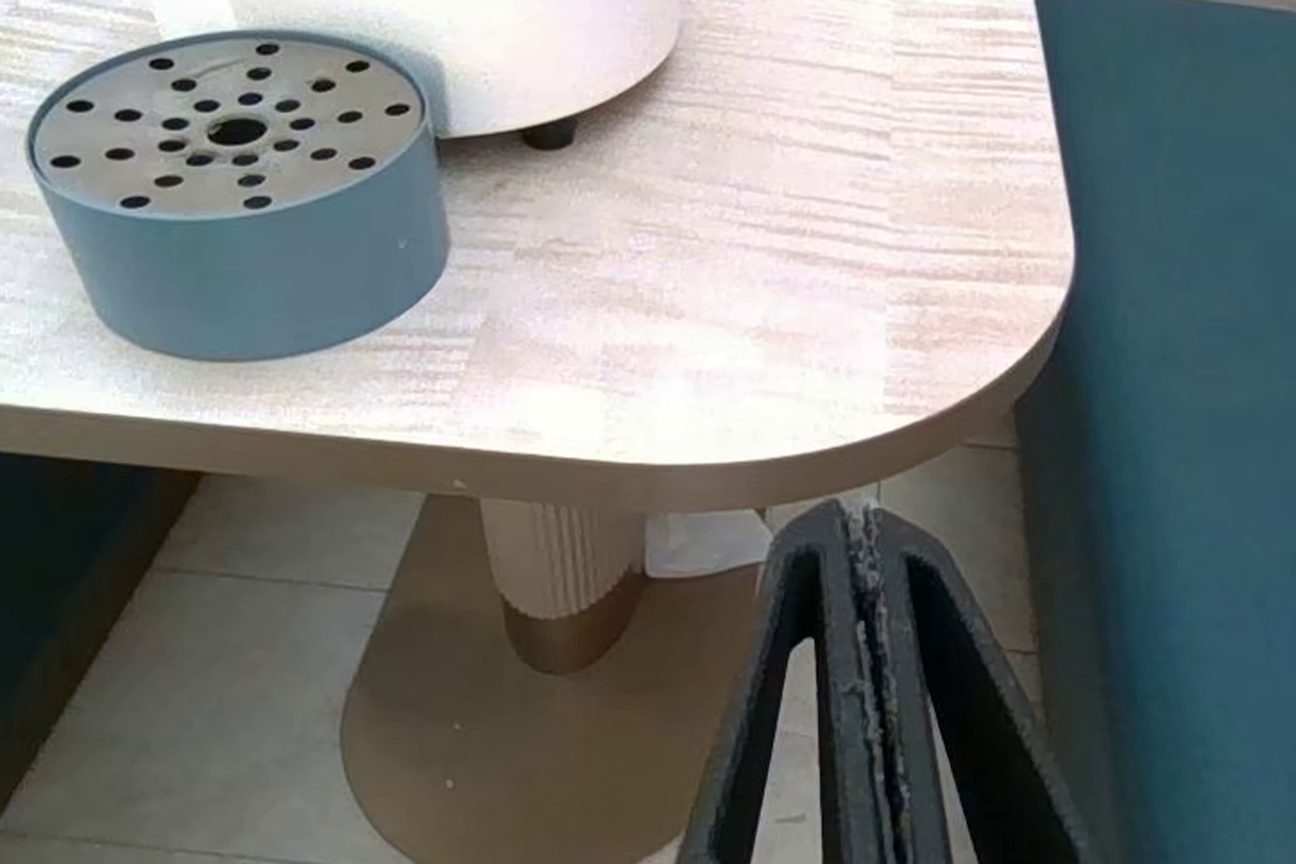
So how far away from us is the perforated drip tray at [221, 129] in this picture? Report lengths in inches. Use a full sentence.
The distance from the camera to the perforated drip tray at [221, 129] is 14.5 in.
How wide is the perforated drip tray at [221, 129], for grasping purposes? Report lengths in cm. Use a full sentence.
The true width of the perforated drip tray at [221, 129] is 10.9 cm.
